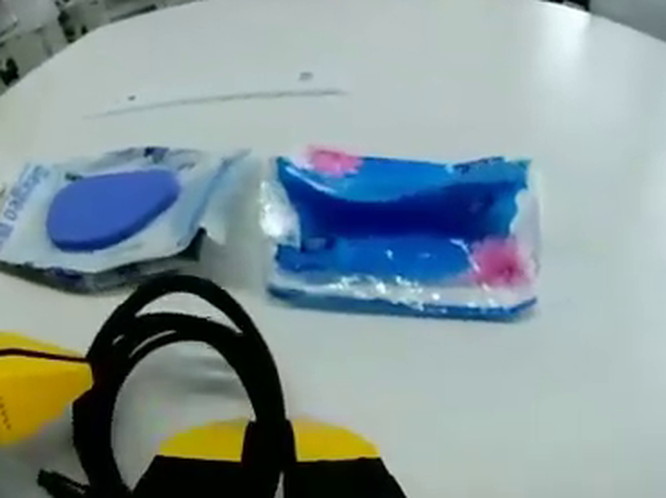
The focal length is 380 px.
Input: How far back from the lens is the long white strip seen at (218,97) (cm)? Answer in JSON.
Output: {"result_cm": 33.3}
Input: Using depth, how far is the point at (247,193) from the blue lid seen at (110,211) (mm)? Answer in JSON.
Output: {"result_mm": 90}
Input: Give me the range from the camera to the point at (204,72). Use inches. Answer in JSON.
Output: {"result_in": 15.1}
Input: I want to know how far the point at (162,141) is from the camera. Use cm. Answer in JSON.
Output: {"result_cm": 28.9}
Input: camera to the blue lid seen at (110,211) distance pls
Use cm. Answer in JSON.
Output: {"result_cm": 21.3}
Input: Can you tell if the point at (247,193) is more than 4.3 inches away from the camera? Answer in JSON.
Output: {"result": true}
